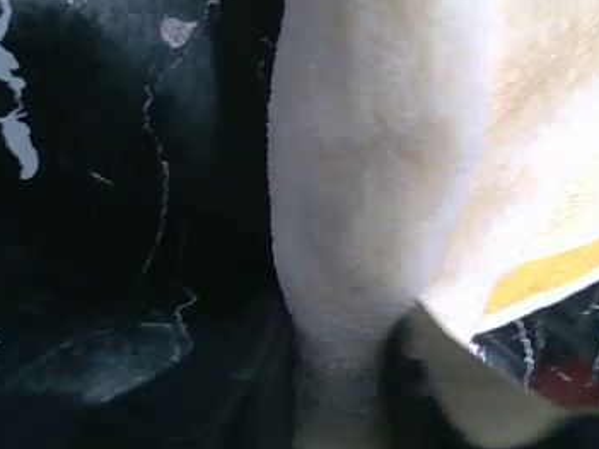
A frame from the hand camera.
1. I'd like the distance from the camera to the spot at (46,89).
Approximately 0.114m
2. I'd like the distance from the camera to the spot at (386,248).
Approximately 0.117m
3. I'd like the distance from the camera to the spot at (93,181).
Approximately 0.123m
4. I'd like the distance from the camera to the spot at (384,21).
Approximately 0.109m
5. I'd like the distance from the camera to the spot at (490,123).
Approximately 0.126m
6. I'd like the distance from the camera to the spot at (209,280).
Approximately 0.143m
